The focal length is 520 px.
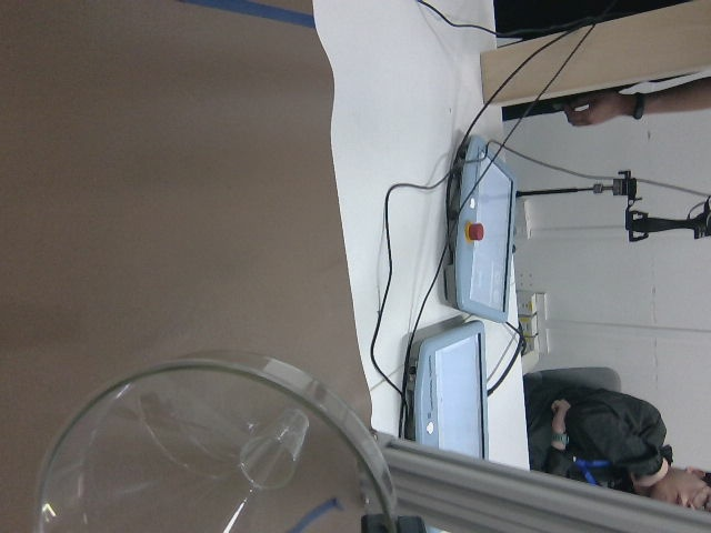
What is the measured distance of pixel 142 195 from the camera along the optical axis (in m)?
0.299

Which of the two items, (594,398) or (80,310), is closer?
(80,310)

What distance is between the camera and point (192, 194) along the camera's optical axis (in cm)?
32.6

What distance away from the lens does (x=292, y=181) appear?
396 millimetres

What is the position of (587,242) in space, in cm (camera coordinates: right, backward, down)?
(104.3, -232.3, -11.8)

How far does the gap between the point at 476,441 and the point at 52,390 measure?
74.8cm

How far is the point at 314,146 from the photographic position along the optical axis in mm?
415

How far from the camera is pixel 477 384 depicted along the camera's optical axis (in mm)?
877

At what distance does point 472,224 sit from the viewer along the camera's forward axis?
32.39 inches

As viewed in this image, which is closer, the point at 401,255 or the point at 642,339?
the point at 401,255

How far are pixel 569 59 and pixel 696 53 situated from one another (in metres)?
0.184

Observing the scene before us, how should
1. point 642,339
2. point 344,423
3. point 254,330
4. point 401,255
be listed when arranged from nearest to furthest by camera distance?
1. point 344,423
2. point 254,330
3. point 401,255
4. point 642,339

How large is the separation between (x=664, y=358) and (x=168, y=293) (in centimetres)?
238.0

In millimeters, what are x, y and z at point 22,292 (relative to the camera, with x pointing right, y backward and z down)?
(-161, -249, 12)

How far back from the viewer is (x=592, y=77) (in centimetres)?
86.0

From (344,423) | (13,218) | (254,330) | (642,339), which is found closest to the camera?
(344,423)

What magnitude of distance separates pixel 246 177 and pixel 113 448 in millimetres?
210

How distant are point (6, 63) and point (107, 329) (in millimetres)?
139

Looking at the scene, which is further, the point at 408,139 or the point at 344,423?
the point at 408,139

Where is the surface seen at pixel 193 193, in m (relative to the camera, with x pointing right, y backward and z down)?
(-0.102, -0.327, -0.047)

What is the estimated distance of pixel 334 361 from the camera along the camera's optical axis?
17.32 inches

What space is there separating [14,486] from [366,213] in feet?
1.596

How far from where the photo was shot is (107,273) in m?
0.283
